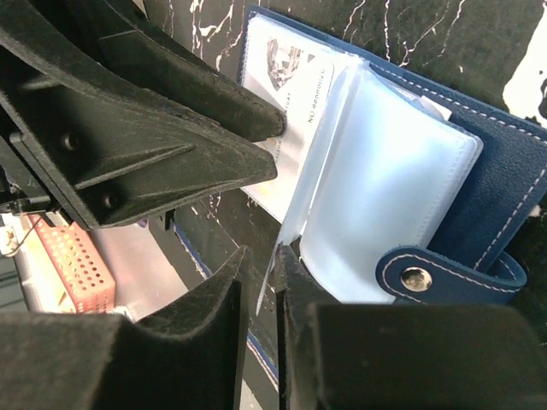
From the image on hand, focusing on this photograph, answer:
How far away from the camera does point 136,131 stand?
0.469 ft

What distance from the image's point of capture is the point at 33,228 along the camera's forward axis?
726mm

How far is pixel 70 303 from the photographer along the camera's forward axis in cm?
66.7

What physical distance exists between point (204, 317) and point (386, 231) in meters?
0.084

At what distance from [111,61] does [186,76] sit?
0.115 ft

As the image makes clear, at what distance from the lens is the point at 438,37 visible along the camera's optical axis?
0.125 metres

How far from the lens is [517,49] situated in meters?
0.107

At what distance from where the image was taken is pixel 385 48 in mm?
142

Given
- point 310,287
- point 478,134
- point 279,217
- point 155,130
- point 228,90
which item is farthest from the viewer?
point 279,217

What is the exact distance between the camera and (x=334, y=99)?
6.06 inches

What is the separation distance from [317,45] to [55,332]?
14.8 cm

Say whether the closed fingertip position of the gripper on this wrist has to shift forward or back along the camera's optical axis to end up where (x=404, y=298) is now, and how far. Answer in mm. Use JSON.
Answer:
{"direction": "back", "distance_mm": 24}

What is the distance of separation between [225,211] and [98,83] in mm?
161

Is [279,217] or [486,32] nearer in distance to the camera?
[486,32]

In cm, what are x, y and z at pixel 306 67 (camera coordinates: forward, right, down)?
(16.1, 1.4, -6.0)

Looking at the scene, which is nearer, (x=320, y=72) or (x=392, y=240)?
(x=392, y=240)

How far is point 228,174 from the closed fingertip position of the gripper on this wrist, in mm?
35

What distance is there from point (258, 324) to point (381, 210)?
7.09 inches

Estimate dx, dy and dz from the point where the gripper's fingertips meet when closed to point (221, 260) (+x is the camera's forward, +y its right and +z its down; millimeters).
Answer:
(162, -38, 27)

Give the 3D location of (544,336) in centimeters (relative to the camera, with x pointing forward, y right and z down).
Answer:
(12.0, 9.0, 4.4)

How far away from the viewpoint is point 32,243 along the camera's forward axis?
29.78 inches

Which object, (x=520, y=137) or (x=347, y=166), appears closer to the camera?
(x=520, y=137)

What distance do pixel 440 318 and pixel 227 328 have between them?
58 millimetres

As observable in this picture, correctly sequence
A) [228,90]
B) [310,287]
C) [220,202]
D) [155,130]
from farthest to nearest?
1. [220,202]
2. [228,90]
3. [155,130]
4. [310,287]

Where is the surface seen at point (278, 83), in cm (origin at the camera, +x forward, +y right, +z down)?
(17.7, 0.2, -5.8)

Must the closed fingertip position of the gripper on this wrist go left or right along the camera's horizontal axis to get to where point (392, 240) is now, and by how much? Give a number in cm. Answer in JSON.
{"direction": "right", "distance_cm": 4.9}

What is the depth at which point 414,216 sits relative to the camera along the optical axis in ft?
0.409
